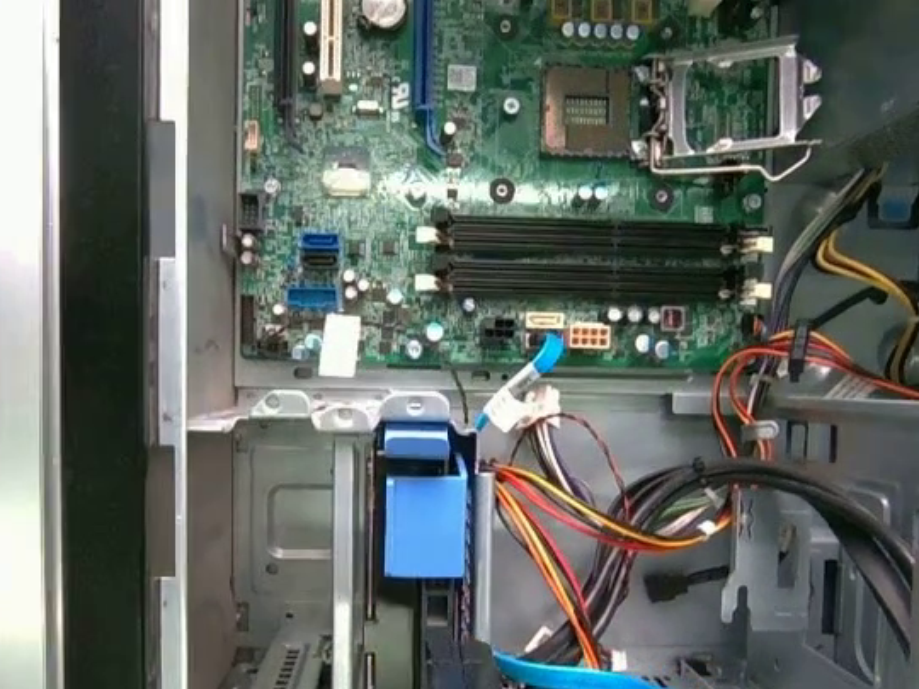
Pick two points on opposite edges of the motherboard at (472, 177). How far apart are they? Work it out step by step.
Physical size: about 24.5 cm
Opposite edges: (238, 175), (765, 181)
Size in the image = sqrt((765 - 238)^2 + (181 - 175)^2) = 527 px
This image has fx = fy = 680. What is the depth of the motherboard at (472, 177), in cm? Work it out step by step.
Distance from the camera = focal length * physical size / size in the image = 680 * 24.5 / 527 = 31.6 cm
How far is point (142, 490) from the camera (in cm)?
15.5
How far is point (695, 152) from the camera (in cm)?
30.3
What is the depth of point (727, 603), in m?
0.280
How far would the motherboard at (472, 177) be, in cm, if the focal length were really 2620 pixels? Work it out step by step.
Distance from the camera = focal length * physical size / size in the image = 2620 * 24.5 / 527 = 121.8 cm
